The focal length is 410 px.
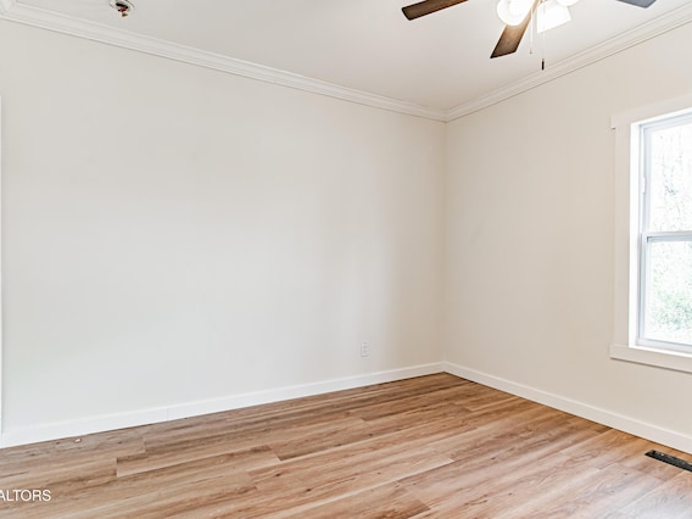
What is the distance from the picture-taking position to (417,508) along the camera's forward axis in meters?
1.93

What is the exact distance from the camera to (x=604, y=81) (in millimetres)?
2968

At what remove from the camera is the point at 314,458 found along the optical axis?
2.39m

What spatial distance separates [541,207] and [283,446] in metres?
2.72

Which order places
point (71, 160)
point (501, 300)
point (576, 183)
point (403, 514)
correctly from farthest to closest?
point (501, 300)
point (576, 183)
point (71, 160)
point (403, 514)

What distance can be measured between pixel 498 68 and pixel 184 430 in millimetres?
3613

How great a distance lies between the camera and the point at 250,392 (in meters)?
3.22

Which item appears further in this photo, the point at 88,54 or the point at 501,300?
the point at 501,300

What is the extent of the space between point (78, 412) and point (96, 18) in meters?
2.56

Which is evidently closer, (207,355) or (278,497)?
(278,497)

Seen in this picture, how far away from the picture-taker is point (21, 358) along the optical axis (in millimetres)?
2468

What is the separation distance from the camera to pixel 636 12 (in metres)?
2.55

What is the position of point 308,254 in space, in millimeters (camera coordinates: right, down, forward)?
(-324, -48, 3511)

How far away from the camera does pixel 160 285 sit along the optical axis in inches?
114

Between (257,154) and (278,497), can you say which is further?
(257,154)

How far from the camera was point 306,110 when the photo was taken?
3492mm

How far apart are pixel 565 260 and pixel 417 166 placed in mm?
1645

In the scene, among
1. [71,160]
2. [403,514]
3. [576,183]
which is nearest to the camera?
[403,514]

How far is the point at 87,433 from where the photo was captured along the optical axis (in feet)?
8.58

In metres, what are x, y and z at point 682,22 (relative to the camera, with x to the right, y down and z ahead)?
(2.06, -1.45, 2.56)

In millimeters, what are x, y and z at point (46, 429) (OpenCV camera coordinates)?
(-1901, 1080, 2516)

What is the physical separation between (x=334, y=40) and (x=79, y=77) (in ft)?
5.66

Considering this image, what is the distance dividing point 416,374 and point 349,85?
111 inches
